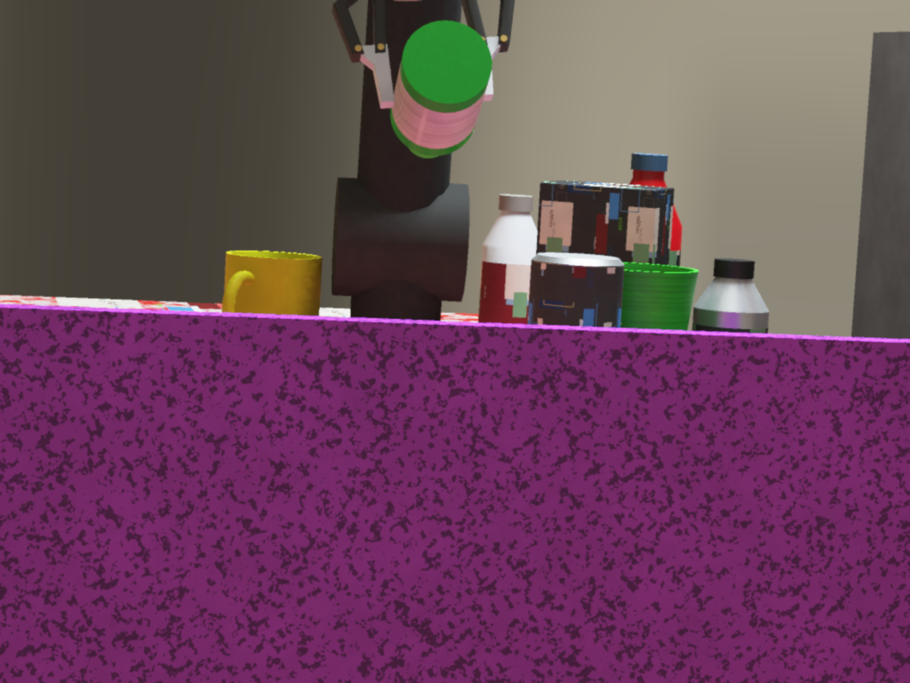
### Give me the range from the camera to the bottle at x=440, y=88. (Unit: m)
The camera is 1.65 m from the bottle at x=440, y=88.

### Estimate how far from the lens the spot at pixel x=757, y=610 is. (Unit: m)
Roughly 1.48 m.

### Length of the straight line joining the bottle at x=440, y=88 and the spot at pixel x=507, y=241? (Unit: m)
Around 0.60 m, point to point.

### Where along the depth axis is the spot at pixel x=243, y=286, counting from the camera? (Unit: m)
2.06 m from the camera.

### the depth at the spot at pixel x=534, y=260? (Unit: m)
The camera is 1.82 m from the spot at pixel x=534, y=260.

### What is the true 3D distance from the spot at pixel x=243, y=286 to the spot at pixel x=534, y=260? (Unit: m)
Best guess: 0.32 m.

### How far is the spot at pixel x=482, y=309 from me, looking through this camera? (Unit: m)
It's roughly 2.26 m from the lens.

